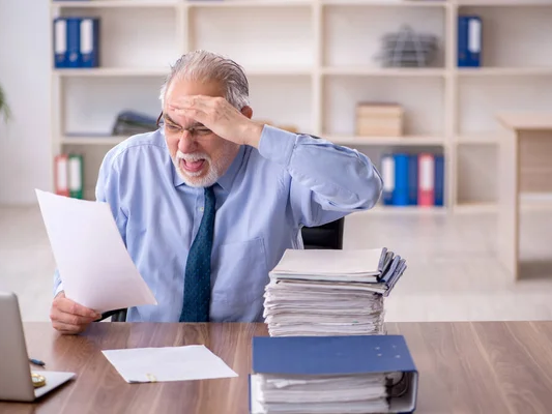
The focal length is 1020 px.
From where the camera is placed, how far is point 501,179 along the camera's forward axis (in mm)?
5107

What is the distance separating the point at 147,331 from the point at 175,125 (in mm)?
452

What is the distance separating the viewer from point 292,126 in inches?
260

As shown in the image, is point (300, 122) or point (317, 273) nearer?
point (317, 273)

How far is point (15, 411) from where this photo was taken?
1620 millimetres

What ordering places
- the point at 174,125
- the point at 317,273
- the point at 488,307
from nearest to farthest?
the point at 317,273
the point at 174,125
the point at 488,307

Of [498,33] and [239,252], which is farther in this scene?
[498,33]

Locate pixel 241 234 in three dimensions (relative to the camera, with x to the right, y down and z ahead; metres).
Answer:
(-0.08, 0.06, 2.27)

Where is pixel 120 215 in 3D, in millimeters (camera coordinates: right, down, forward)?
(-359, 20, 2364)

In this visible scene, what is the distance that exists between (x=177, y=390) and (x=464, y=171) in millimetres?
5441

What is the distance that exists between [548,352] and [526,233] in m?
4.06

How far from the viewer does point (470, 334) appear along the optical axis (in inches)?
79.0

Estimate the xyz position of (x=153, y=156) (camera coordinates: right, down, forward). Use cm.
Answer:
(-28, -12, 236)

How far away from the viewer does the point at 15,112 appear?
22.3 feet

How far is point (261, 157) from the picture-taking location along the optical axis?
2.32m

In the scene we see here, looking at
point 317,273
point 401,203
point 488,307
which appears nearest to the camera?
point 317,273

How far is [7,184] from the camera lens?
6879mm

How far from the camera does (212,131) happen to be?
2174 millimetres

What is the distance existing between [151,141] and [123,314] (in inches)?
15.9

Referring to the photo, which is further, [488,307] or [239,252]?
[488,307]

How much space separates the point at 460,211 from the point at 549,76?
1.12 m

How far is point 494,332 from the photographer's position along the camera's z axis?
6.62 ft

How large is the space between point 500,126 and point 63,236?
3579 mm
